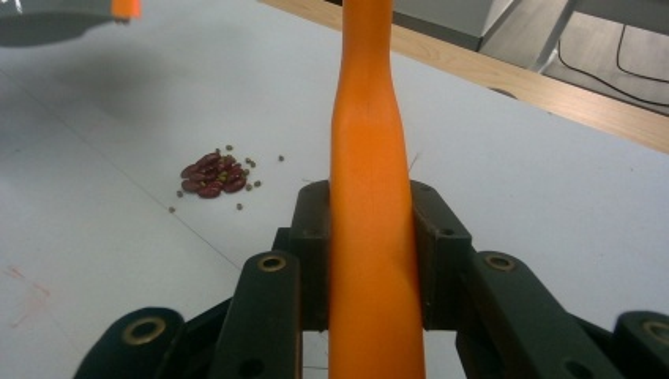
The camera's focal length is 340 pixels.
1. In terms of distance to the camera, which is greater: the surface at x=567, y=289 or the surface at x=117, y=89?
surface at x=117, y=89
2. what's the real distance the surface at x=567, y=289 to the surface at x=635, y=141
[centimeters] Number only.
22.0
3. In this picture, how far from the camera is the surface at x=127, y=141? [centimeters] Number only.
30.0
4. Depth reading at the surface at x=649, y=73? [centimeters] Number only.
152.1
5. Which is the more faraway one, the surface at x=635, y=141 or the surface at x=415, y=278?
surface at x=635, y=141
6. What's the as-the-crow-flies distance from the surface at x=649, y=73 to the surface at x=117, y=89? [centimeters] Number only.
205.4
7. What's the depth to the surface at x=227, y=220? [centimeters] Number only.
25.0
